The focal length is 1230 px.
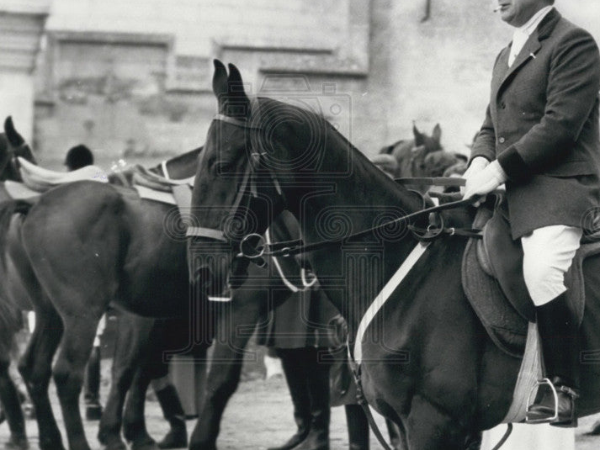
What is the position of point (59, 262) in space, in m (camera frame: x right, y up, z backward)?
(-1.69, -0.27, -8.58)

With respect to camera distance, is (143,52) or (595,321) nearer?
(595,321)

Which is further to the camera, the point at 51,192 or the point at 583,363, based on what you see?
the point at 51,192

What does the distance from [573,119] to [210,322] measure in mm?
4571

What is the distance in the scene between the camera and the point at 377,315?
5.33 metres

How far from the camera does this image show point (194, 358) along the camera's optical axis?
10.9 metres

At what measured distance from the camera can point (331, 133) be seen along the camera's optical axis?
534cm

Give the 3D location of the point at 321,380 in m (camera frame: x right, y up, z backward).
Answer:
(0.17, -1.22, -9.62)

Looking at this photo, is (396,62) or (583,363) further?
(396,62)

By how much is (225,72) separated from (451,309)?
5.10 feet

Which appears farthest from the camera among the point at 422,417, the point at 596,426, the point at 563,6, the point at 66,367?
the point at 563,6

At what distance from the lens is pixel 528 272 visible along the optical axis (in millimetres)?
5143

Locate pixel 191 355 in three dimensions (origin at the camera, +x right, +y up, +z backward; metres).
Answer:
(-0.91, -1.09, -10.23)

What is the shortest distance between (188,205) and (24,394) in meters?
4.30

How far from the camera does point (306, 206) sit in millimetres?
5372

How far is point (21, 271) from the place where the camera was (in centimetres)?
912

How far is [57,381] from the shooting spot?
28.0ft

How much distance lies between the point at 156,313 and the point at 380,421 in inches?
107

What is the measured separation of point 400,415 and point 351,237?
0.79 metres

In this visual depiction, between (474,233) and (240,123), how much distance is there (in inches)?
45.1

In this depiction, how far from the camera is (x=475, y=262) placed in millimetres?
5333

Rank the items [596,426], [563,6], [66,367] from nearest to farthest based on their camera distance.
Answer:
[66,367] < [596,426] < [563,6]

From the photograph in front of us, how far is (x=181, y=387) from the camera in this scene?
11.5m
